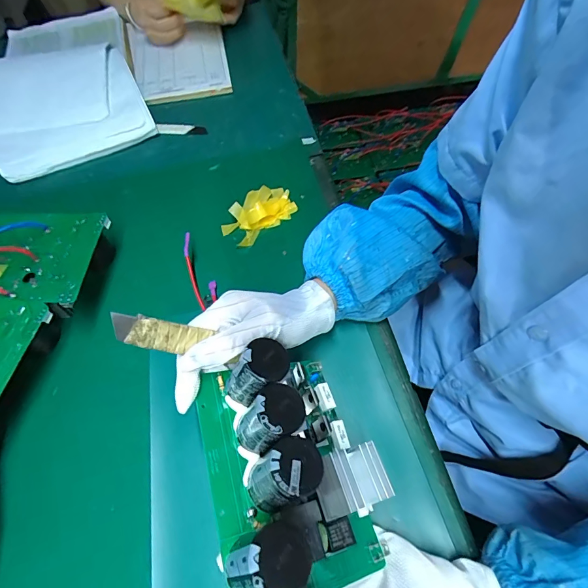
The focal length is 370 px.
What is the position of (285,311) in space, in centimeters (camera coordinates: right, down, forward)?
(-0.6, 1.4, 29.1)

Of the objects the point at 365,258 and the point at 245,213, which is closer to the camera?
the point at 365,258

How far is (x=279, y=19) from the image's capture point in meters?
0.794

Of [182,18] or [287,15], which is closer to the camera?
[182,18]

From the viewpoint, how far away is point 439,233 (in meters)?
0.388

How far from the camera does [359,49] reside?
0.843m

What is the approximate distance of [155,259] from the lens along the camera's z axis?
1.782ft

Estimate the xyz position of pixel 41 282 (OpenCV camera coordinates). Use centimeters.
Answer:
(-24.3, -1.1, 35.4)

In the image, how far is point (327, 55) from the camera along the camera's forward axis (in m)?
0.840

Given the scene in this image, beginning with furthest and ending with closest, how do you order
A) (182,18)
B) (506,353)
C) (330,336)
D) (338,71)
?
1. (338,71)
2. (182,18)
3. (330,336)
4. (506,353)

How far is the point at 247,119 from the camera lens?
1.853 feet

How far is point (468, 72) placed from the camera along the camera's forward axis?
102.3 centimetres

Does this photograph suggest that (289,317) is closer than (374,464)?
No

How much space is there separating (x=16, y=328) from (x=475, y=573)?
40.3cm

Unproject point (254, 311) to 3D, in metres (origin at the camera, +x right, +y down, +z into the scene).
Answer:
(-0.031, 0.014, 0.287)

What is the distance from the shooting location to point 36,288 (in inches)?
13.78

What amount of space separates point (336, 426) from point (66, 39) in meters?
0.926

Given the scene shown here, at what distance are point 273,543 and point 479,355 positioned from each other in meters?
0.214

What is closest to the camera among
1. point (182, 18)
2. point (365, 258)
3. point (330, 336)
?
point (365, 258)

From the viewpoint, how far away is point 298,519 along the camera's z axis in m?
0.235

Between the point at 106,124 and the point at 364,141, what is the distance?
686 mm

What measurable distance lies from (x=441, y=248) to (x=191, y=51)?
550mm

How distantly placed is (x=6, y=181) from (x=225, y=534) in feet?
1.753
